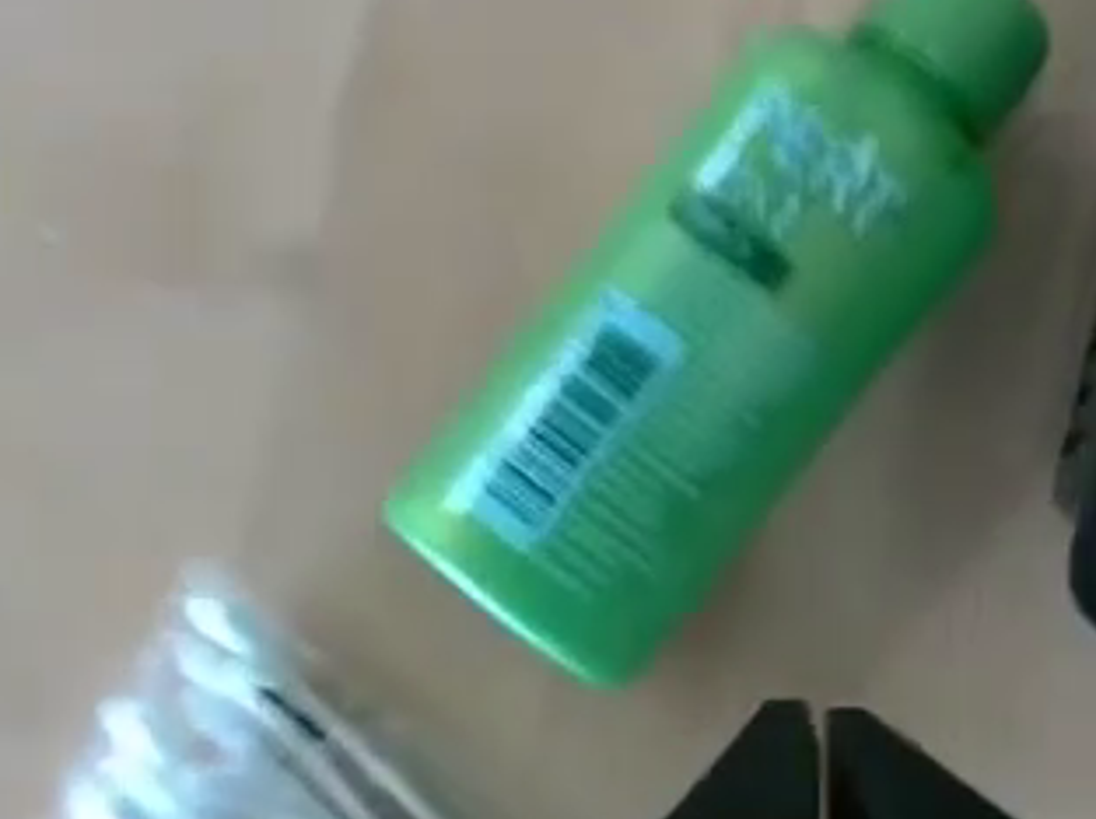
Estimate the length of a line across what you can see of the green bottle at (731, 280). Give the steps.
Actual span ≈ 3.6 cm
Endpoints: (630, 199), (866, 387)
Apparent span = √((866 − 630)² + (387 − 199)²) = 302 px
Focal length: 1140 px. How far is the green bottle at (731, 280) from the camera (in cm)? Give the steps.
Depth = focal length × actual span ÷ apparent span = 1140 × 3.6 ÷ 302 = 13.6 cm
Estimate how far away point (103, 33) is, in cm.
15.0
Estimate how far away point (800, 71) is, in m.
0.13
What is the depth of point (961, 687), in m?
0.16
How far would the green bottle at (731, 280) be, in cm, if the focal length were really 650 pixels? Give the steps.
Depth = focal length × actual span ÷ apparent span = 650 × 3.6 ÷ 302 = 7.7 cm
